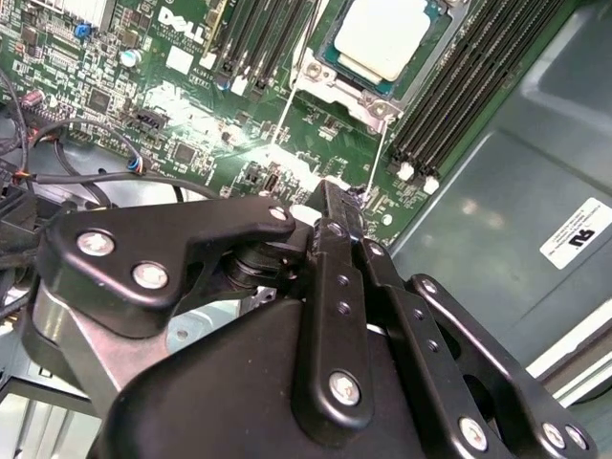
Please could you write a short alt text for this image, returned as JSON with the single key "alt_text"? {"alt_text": "A jointed robotic hand reaching over a circuit board inside an open computer case."}
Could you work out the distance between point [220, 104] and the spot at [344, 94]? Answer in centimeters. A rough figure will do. 8
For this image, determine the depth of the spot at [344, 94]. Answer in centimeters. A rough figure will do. 22
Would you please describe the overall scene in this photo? A robotic hand with jointed fingers reaches over the inside of an open computer chassis. Beneath it is a circuit board with a processor, memory slots and many small components, with cables running along the left side. A bare metal panel with a white label is visible on the right.
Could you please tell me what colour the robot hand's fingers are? The robot hand's fingers are black.
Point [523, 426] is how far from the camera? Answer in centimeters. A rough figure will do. 8
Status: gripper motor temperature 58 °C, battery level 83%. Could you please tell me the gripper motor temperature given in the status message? The gripper motor temperature is 58 °C.
